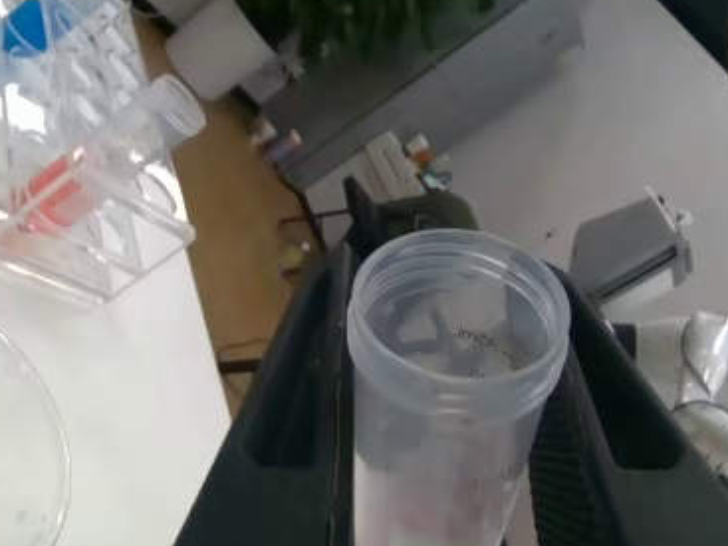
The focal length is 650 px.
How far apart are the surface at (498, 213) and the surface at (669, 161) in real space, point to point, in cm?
about 88.0 centimeters
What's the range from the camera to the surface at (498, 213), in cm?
about 349.7 centimeters
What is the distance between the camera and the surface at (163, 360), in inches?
about 16.1 inches
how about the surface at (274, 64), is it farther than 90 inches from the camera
yep
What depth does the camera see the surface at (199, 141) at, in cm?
about 271.8 centimeters
